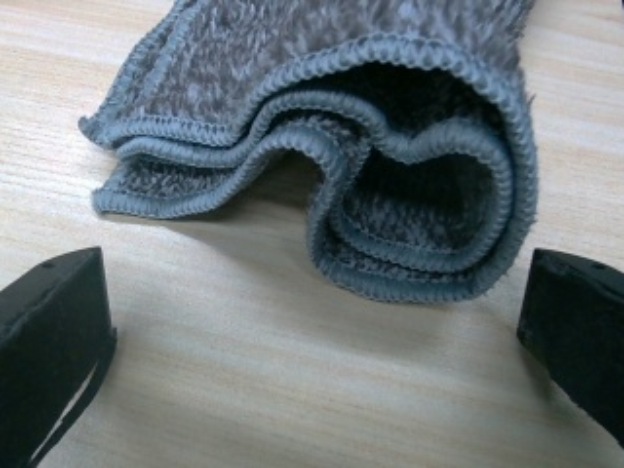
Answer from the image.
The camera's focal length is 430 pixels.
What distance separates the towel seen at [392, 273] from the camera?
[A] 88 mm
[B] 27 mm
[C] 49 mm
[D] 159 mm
A
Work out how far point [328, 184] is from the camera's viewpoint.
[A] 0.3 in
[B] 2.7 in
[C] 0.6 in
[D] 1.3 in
B
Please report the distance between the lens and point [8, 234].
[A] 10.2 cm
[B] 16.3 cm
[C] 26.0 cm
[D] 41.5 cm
A
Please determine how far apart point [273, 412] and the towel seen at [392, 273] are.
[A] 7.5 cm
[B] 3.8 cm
B
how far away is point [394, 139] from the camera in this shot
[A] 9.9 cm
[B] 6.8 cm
B
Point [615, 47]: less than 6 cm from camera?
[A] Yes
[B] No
B
